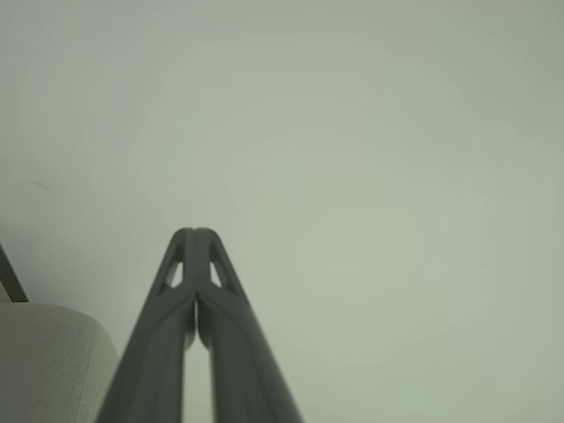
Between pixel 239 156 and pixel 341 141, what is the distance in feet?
0.436

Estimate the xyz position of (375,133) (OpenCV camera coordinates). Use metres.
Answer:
(0.116, -0.100, 0.509)

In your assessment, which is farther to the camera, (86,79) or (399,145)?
(399,145)

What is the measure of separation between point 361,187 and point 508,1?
265mm

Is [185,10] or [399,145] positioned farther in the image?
[399,145]

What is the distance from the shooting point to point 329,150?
1.684 ft

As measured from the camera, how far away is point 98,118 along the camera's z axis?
17.74 inches

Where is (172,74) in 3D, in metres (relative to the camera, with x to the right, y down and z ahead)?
(-0.131, -0.167, 0.431)

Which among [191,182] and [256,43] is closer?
[256,43]

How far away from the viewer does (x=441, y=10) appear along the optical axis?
455mm

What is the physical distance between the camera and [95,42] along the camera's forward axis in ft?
1.320

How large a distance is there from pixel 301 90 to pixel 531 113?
30.4 cm

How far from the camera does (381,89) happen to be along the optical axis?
485 mm

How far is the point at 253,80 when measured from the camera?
448 mm

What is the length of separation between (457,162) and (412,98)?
4.83 inches

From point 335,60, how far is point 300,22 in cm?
6.1

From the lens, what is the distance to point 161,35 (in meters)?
0.408

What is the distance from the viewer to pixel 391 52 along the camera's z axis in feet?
1.537

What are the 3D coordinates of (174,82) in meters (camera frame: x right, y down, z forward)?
(-0.130, -0.158, 0.436)

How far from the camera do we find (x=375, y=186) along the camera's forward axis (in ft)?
1.820

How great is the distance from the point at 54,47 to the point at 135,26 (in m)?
0.106
